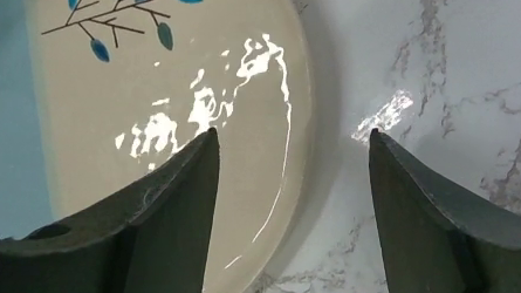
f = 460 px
the plate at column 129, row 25 depth along approach from the fingertips: 8 cm
the plate left or right of hand: Left
